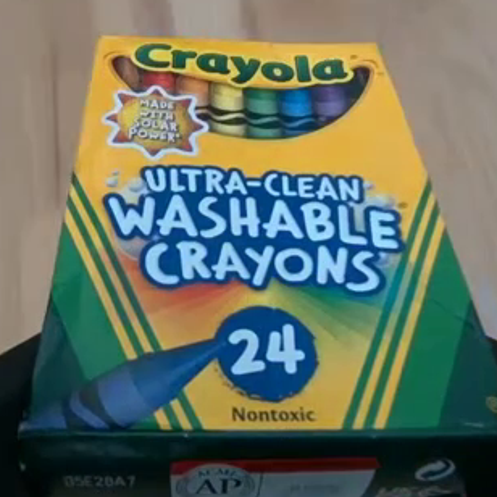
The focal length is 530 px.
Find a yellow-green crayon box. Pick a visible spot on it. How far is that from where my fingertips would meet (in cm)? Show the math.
Where the fingertips would meet: pixel (248, 333), depth: about 10.9 cm
Yellow-green crayon box: pixel (268, 376), depth: about 7.5 cm
Ahead = object depth - fingertip depth = 7.5 - 10.9 = -3.4 cm
Right of the fingertips: about 0.0 cm
Down from the fingertips: about 0.0 cm
Total distance = sqrt(ahead^2 + right^2 + down^2) = sqrt((-3.4)^2 + 0.0^2 + 0.0^2) = 3.4 cm
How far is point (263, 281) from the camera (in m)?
0.085
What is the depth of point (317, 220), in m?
0.093
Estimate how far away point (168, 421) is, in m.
0.070
